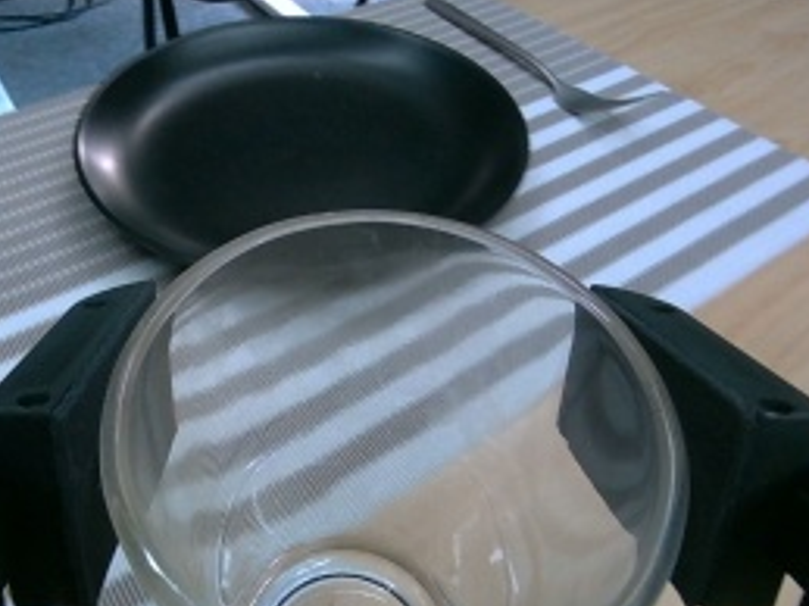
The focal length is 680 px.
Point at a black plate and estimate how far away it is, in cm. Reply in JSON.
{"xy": [276, 120], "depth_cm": 35.4}
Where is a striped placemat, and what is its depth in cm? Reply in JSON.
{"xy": [663, 201], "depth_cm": 32.4}
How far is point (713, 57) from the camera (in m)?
0.417
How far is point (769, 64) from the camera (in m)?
0.413
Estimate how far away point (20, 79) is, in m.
1.548
